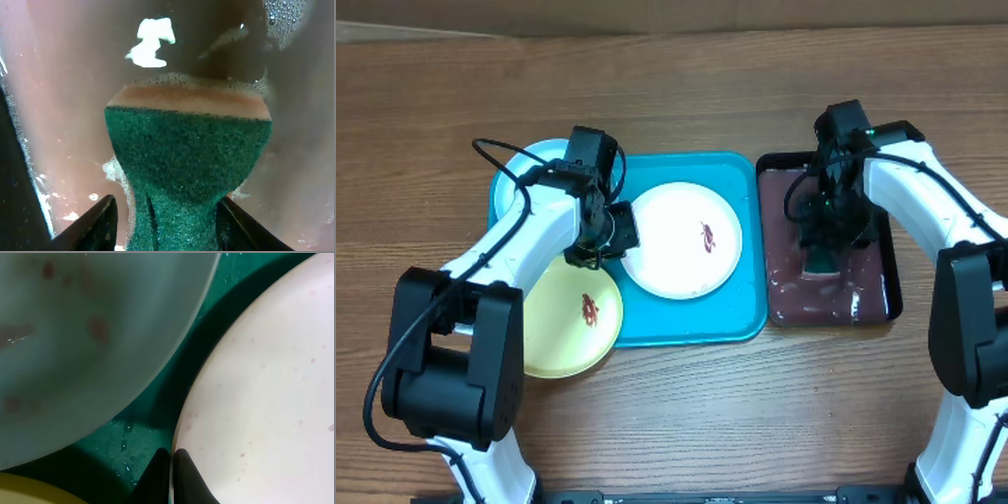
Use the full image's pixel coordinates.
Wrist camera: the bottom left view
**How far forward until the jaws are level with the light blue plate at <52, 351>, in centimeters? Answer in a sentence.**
Along the gripper's pointing direction, the light blue plate at <52, 351> lies ahead of the fingertips by 1.0 centimeters.

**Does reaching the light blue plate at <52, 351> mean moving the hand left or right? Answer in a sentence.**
For alignment with the light blue plate at <52, 351>, the direction of travel is left.

